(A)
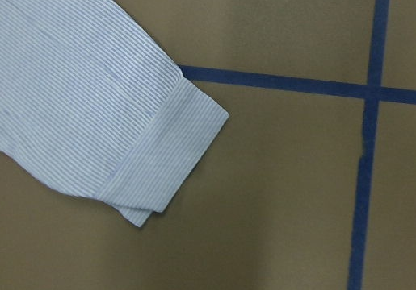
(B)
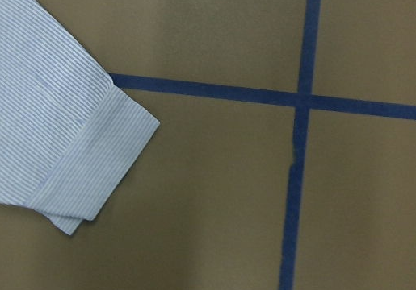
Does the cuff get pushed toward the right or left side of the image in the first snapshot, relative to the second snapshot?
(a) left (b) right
b
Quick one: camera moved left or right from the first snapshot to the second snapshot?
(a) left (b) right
b
